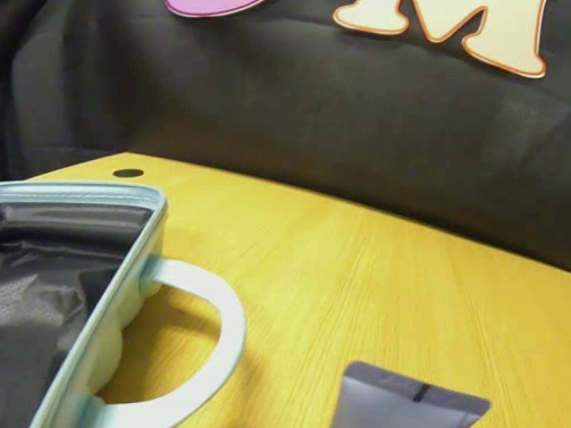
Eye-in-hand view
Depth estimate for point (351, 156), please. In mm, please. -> 591 mm
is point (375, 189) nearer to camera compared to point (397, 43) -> no
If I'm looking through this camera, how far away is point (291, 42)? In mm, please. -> 546 mm
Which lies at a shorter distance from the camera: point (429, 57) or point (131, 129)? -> point (429, 57)
